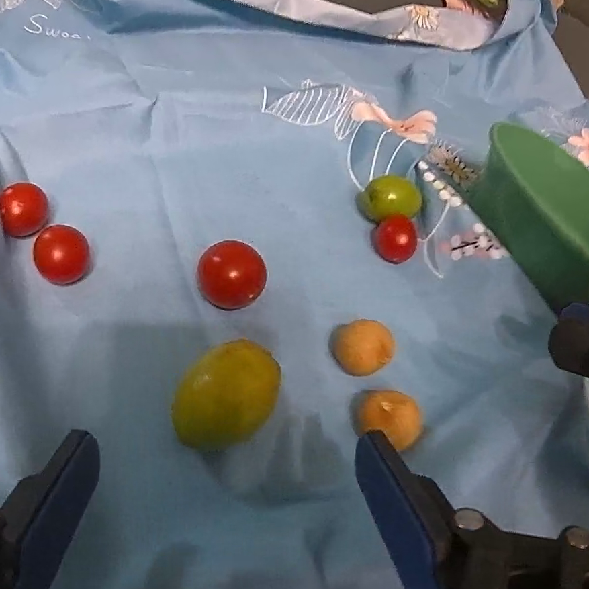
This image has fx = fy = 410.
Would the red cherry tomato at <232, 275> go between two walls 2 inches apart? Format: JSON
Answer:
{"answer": true}
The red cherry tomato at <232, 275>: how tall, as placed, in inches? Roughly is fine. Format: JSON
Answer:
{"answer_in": 1}
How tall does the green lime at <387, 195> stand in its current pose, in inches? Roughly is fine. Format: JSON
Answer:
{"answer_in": 1}
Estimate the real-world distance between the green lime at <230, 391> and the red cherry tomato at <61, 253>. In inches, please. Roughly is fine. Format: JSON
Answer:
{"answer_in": 4}
